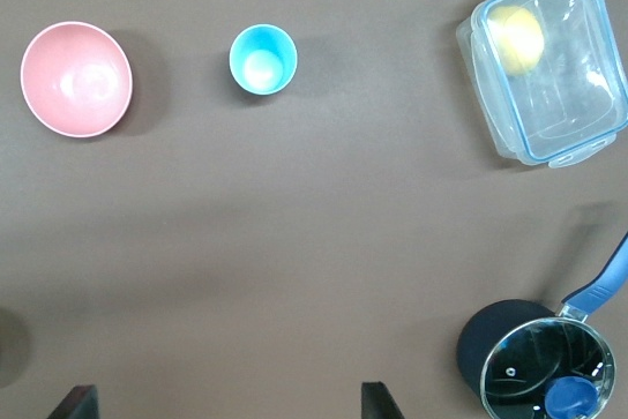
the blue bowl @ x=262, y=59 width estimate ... 3.2 inches
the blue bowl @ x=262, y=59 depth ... 22.0 inches
